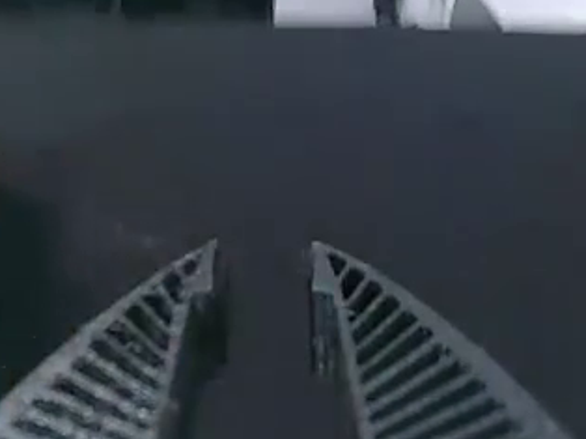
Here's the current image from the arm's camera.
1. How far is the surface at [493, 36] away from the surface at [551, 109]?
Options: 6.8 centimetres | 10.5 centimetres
6.8 centimetres
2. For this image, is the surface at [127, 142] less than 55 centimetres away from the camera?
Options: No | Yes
Yes
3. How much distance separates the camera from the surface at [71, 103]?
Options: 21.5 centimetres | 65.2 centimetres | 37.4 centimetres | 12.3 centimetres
37.4 centimetres
